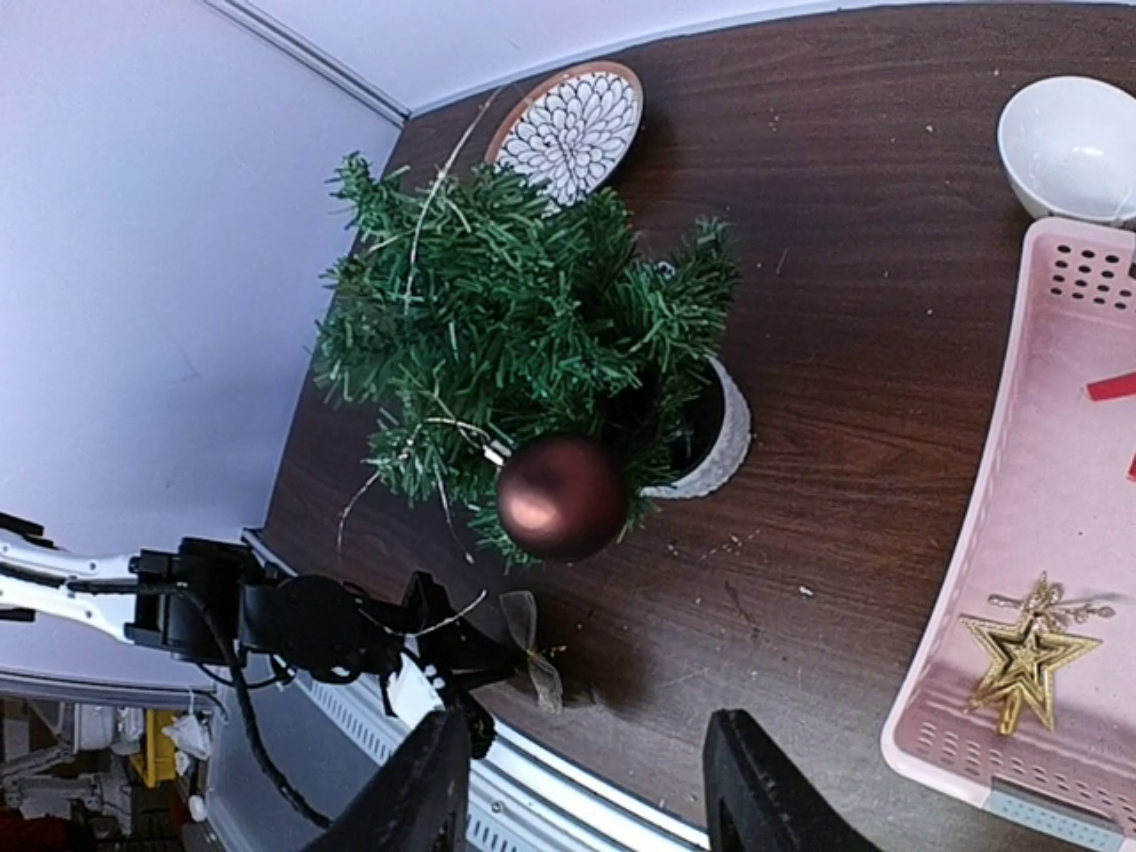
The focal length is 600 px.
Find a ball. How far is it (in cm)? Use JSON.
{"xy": [561, 489], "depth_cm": 20.3}
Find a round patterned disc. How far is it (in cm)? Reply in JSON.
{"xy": [565, 137], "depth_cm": 60.0}
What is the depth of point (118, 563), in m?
0.32
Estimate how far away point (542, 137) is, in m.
0.62
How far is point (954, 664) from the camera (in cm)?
28.5
